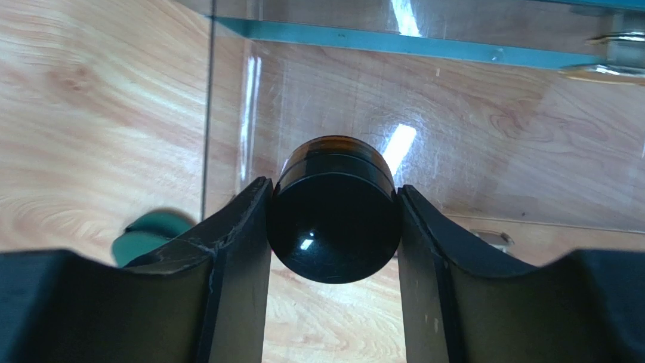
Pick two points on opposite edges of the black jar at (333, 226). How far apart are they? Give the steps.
True size ≈ 5.4 cm
Endpoints: (333, 135), (333, 283)
Apparent size = 283 − 135 = 148 px
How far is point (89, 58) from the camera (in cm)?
24.9
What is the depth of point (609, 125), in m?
0.26
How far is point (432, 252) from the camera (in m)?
0.09
